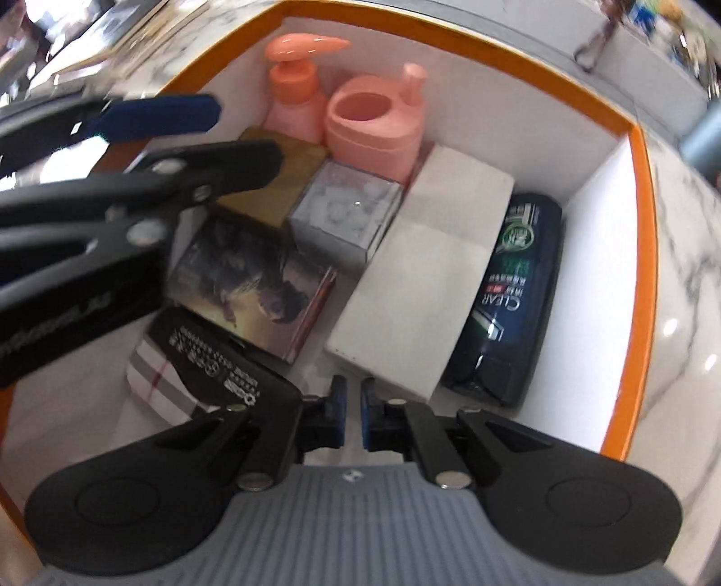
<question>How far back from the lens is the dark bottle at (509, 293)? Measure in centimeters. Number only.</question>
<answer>17.3</answer>
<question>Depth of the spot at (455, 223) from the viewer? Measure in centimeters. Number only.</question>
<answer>18.5</answer>
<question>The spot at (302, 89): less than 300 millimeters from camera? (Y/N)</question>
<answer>Y</answer>
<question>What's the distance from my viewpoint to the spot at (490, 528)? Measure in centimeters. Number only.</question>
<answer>4.3</answer>
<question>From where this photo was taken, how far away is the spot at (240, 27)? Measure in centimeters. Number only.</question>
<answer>12.6</answer>
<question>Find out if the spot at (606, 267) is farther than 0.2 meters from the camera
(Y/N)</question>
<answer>N</answer>
